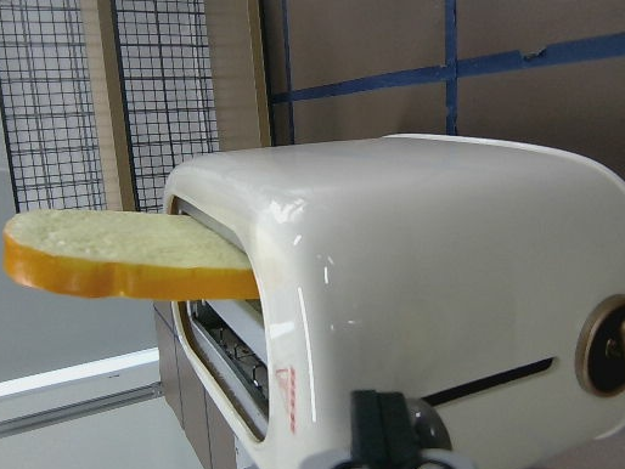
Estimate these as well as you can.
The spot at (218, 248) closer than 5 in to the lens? No.
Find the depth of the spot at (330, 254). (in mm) 175 mm.
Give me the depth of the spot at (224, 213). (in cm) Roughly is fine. 23 cm.
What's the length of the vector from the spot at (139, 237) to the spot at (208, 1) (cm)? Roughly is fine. 52 cm.
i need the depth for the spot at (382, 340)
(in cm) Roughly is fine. 17 cm.
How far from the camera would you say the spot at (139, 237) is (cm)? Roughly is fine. 24 cm.
